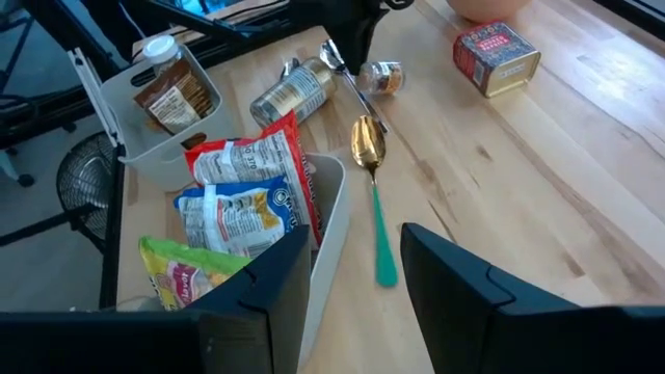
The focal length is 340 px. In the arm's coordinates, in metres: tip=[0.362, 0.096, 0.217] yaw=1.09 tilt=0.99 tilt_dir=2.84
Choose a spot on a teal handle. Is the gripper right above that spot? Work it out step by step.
Teal handle: at (387, 270)
Going straight down, the gripper lands at: (414, 352)
Offset right in the image ≈ -0.017 m
Offset up in the image ≈ 0.074 m
Image right, in the arm's axes = (cos(yaw), sin(yaw)) = (cos(1.09), sin(1.09)) = (0.462, 0.887)
Image up, in the arm's axes = (-sin(yaw), cos(yaw)) = (-0.887, 0.462)
Move = offset right × image right + offset up × image up = -0.017 × (0.462, 0.887) + 0.074 × (-0.887, 0.462) = (-0.073, 0.019) m
Target = tip + move = (0.362, 0.096) + (-0.073, 0.019) = (0.289, 0.115) m
Length of the move = √((-0.073)² + 0.019²) = 0.075 m
Lined up (within 0.02 m)? 0.075 ≥ 0.02, so no
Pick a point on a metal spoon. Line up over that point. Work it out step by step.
Metal spoon: at (368, 143)
Going straight down, the gripper lands at: (414, 352)
Offset right in the image ≈ -0.022 m
Offset up in the image ≈ 0.217 m
Image right, in the arm's axes = (cos(yaw), sin(yaw)) = (cos(1.09), sin(1.09)) = (0.462, 0.887)
Image up, in the arm's axes = (-sin(yaw), cos(yaw)) = (-0.887, 0.462)
Move = offset right × image right + offset up × image up = -0.022 × (0.462, 0.887) + 0.217 × (-0.887, 0.462) = (-0.203, 0.081) m
Target = tip + move = (0.362, 0.096) + (-0.203, 0.081) = (0.159, 0.177) m
Length of the move = √((-0.203)² + 0.081²) = 0.219 m
Already lined up (within 0.02 m)? 0.219 ≥ 0.02, so no
